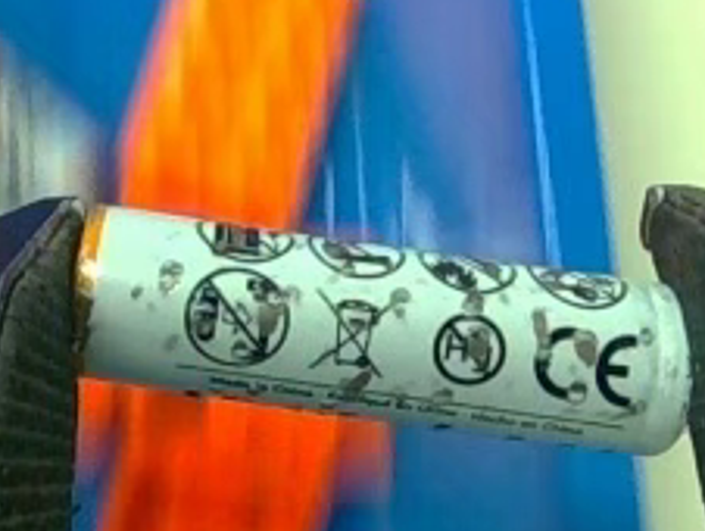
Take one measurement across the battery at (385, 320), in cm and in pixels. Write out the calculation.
True size ≈ 1.3 cm
Opposite edges: (372, 416), (395, 249)
Size in the image = √((395 - 372)² + (416 - 249)²) = 169 px
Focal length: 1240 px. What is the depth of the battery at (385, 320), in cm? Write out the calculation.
Depth = focal length · true size / size in the image = 1240 · 1.3 / 169 = 9.5 cm
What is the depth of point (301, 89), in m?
0.216
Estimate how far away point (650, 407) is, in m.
0.091
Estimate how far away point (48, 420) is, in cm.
8.2
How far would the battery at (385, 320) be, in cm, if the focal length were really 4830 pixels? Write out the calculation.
Depth = focal length · true size / size in the image = 4830 · 1.3 / 169 = 37.2 cm
